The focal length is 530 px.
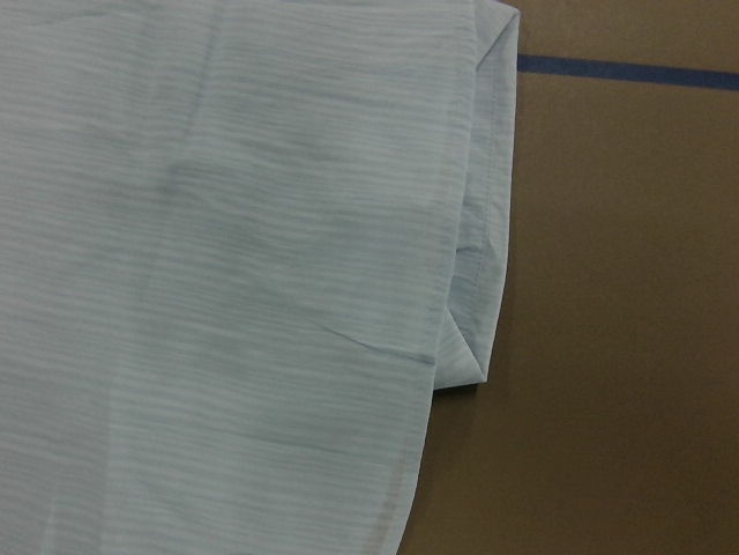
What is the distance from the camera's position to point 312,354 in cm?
27.3

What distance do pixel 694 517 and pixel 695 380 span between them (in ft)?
0.217

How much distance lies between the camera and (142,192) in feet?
0.931

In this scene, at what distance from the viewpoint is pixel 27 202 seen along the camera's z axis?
11.26 inches

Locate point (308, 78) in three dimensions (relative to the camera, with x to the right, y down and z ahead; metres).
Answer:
(-0.034, -0.107, 0.290)

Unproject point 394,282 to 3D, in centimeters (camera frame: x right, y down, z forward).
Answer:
(1.2, 0.4, 27.6)

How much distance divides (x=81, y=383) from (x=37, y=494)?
0.058m

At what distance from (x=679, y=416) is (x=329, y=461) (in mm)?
176

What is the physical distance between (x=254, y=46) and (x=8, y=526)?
278mm

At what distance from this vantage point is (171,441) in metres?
0.268

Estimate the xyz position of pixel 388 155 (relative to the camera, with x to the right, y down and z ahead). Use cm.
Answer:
(0.9, -6.4, 28.3)

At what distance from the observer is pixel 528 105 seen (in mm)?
288

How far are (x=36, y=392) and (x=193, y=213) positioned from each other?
0.397 ft

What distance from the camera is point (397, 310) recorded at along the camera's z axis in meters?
0.274

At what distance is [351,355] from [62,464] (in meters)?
0.155

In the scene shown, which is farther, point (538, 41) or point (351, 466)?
point (538, 41)

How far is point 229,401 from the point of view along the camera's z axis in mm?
270

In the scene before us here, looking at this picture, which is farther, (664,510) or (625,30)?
(625,30)

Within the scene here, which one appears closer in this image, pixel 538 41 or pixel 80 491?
pixel 80 491

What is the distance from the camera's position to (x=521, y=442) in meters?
0.266

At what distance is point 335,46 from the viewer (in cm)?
29.3
